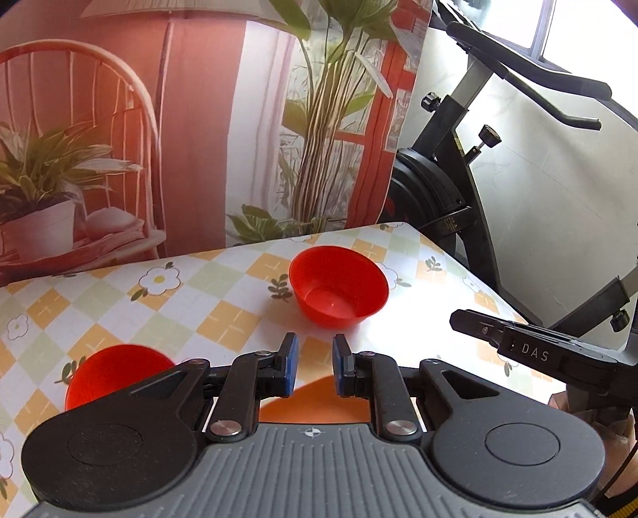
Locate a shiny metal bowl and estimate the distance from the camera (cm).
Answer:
This photo doesn't show any shiny metal bowl.
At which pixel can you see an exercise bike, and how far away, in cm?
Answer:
(459, 179), 64.2 centimetres
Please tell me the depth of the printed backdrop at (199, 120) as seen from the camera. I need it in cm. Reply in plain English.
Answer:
The distance from the camera to the printed backdrop at (199, 120) is 37.5 centimetres.
